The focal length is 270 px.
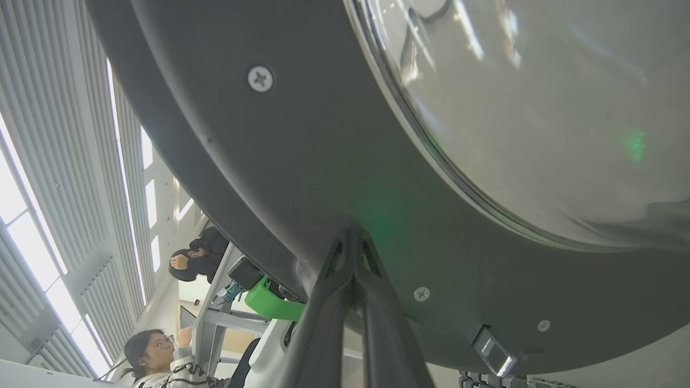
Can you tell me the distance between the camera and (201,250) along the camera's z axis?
1.531 metres

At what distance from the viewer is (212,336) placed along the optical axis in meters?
1.038

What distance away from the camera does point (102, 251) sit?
2.652 meters
